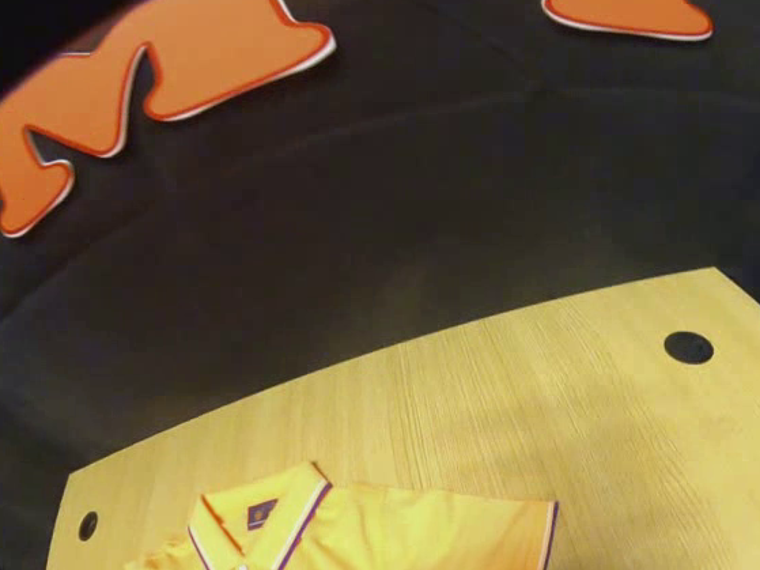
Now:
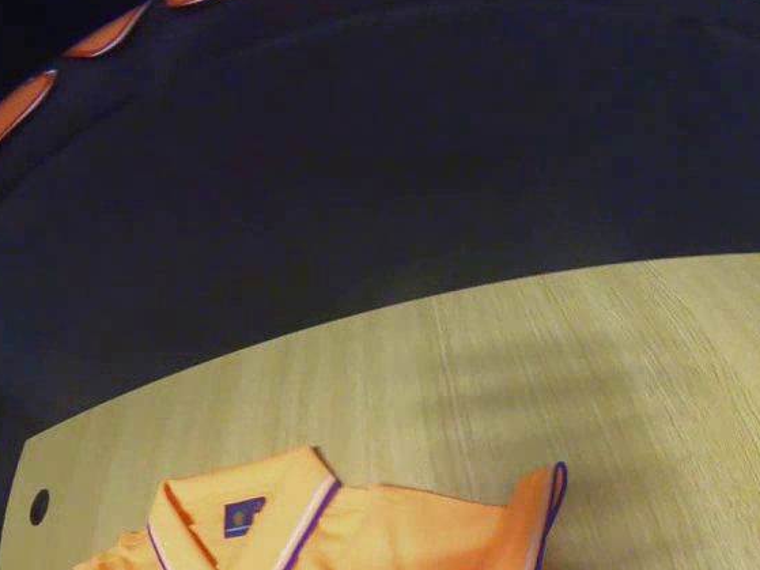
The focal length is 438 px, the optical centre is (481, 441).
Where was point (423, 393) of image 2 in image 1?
[390, 416]
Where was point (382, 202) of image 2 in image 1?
[348, 277]
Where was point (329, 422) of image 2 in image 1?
[324, 442]
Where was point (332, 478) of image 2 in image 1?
[325, 481]
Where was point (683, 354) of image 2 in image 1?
[588, 371]
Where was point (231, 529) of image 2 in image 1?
[252, 524]
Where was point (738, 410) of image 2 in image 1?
[630, 409]
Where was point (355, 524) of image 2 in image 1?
[339, 511]
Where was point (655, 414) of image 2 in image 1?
[560, 419]
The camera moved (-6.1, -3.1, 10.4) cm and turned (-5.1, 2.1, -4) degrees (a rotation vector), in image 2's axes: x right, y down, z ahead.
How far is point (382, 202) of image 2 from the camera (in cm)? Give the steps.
Match in image 1: (348, 277)
Lens distortion: too large to triangulate
Depth ≈ 27.2 cm
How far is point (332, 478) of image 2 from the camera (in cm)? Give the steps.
Match in image 1: (325, 481)
Lens distortion: too large to triangulate
Depth ≈ 28.2 cm
